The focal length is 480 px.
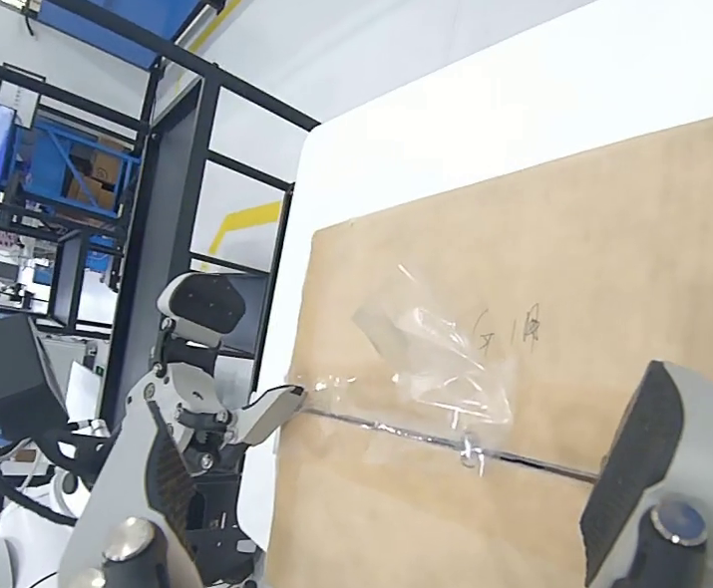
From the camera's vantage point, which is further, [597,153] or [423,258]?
[423,258]

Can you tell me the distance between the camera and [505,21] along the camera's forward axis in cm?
140.9

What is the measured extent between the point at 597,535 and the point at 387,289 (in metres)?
0.193

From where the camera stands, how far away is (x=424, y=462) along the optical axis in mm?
215

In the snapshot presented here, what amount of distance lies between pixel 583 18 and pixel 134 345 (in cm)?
81.7

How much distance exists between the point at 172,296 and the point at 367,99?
1.714m

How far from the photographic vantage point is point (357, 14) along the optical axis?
2134 mm

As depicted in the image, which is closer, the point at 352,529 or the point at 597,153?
the point at 597,153

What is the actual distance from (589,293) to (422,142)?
1.349 ft

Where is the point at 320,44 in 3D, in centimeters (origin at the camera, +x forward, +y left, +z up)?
(235.4, 17.0, 111.7)

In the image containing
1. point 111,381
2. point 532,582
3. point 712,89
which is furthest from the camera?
point 111,381

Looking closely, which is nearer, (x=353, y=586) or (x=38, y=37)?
(x=353, y=586)

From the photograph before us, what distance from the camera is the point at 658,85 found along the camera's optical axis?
1.081 feet

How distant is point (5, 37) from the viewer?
3.846 meters

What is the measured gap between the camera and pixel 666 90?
12.72 inches

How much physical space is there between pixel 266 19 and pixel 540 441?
3.279 meters

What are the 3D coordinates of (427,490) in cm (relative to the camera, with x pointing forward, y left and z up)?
(20.8, -3.1, -9.2)

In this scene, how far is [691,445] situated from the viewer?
7.2 cm

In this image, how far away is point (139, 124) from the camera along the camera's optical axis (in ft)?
3.667

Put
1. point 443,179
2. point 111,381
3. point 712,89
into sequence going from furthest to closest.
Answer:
point 111,381 → point 443,179 → point 712,89

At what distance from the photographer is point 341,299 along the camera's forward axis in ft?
0.982

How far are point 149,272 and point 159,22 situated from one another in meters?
3.659

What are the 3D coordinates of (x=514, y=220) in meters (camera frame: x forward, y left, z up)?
(0.204, -0.066, 0.029)
